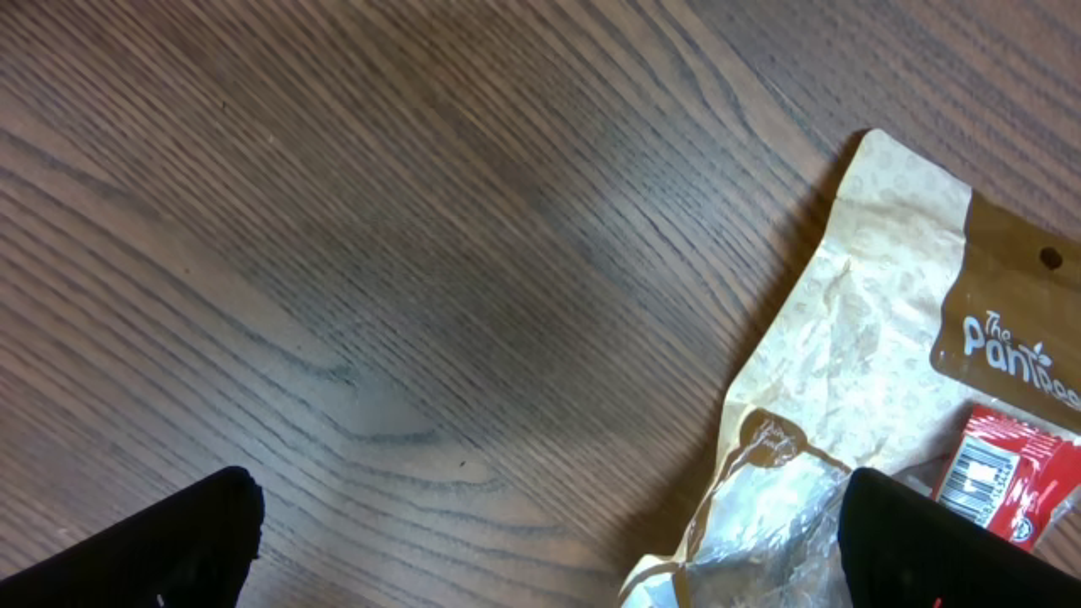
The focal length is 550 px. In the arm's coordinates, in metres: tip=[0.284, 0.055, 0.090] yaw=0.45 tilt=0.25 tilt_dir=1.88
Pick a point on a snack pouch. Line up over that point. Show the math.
Snack pouch: at (924, 330)
Spot straight below the gripper: (528, 343)
Offset right in the picture ≈ 0.122 m
Offset up in the picture ≈ 0.012 m
Picture right, in the arm's axes = (cos(yaw), sin(yaw)) = (cos(0.45), sin(0.45)) = (0.900, 0.435)
Picture up, in the arm's axes = (-sin(yaw), cos(yaw)) = (-0.435, 0.900)
Move = offset right * picture right + offset up * picture up = 0.122 * (0.900, 0.435) + 0.012 * (-0.435, 0.900) = (0.105, 0.064) m
Goal = tip + move = (0.284, 0.055) + (0.105, 0.064) = (0.389, 0.119) m
Distance to move = sqrt(0.105^2 + 0.064^2) = 0.123 m
Lined up before moving (within 0.02 m)? 0.123 >= 0.02, so no
